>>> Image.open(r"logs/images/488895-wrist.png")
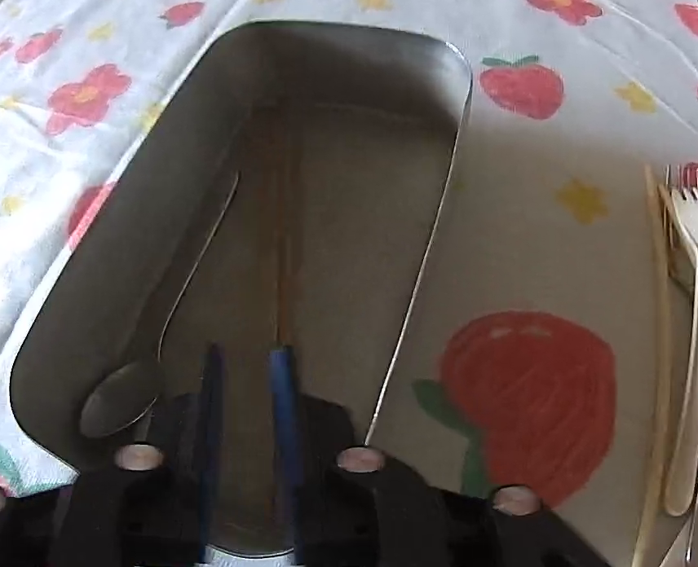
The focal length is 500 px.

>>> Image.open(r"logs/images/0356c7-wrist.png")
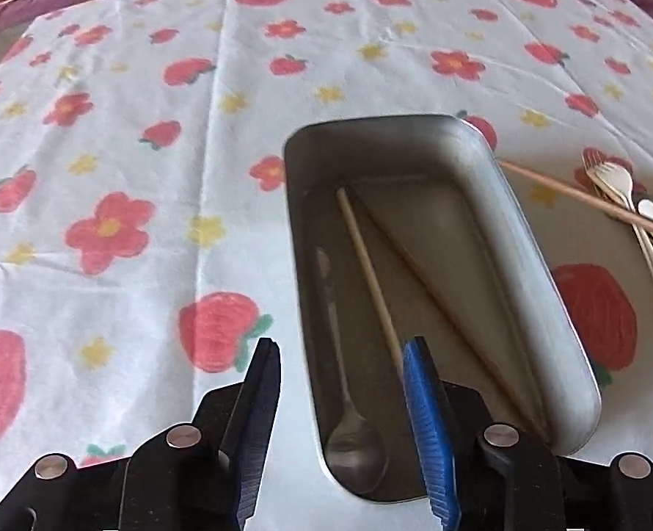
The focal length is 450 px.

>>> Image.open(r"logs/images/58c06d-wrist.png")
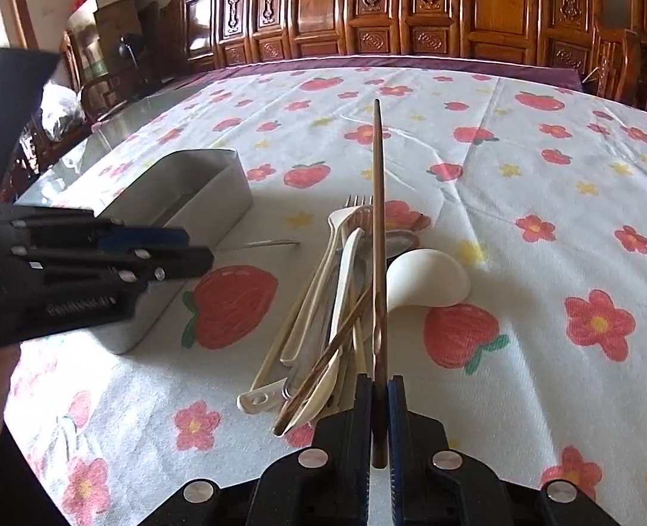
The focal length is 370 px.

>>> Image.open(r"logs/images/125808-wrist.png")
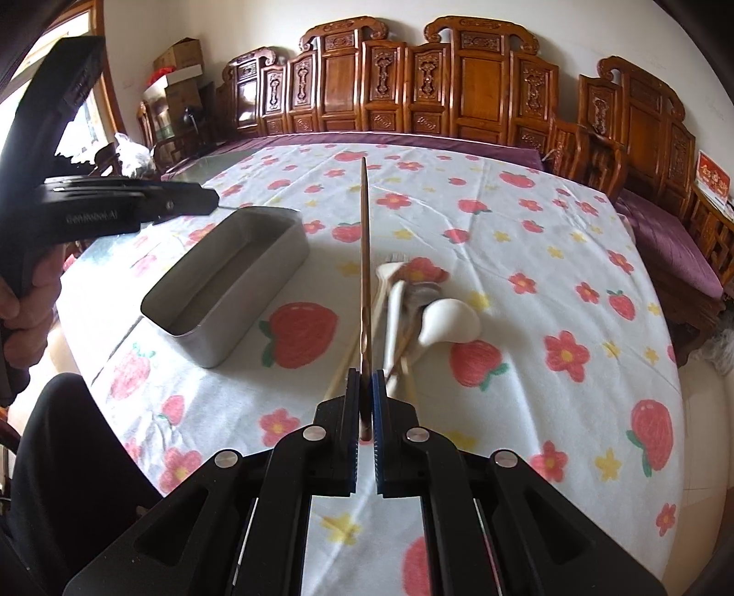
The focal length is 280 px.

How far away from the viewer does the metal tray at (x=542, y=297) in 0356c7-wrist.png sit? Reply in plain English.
In camera coordinates, the metal tray at (x=542, y=297) in 0356c7-wrist.png has a depth of 20.6 cm.
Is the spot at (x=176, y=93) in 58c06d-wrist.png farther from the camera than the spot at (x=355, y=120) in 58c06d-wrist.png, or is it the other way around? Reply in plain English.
Comparing the spot at (x=176, y=93) in 58c06d-wrist.png with the spot at (x=355, y=120) in 58c06d-wrist.png, the object at greater depth is the spot at (x=176, y=93) in 58c06d-wrist.png.
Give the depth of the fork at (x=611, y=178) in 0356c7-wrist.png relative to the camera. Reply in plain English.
The fork at (x=611, y=178) in 0356c7-wrist.png is at a depth of 27.5 cm.
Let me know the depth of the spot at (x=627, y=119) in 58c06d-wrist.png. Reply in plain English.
The spot at (x=627, y=119) in 58c06d-wrist.png lies at roughly 39.8 cm from the camera.
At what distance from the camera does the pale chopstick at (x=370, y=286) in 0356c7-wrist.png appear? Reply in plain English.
Relative to the camera, the pale chopstick at (x=370, y=286) in 0356c7-wrist.png sits at a depth of 25.9 cm.
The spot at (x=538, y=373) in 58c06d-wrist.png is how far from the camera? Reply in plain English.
As far as I can tell, the spot at (x=538, y=373) in 58c06d-wrist.png is 17.7 cm from the camera.
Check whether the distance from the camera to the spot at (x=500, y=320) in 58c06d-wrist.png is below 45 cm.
yep
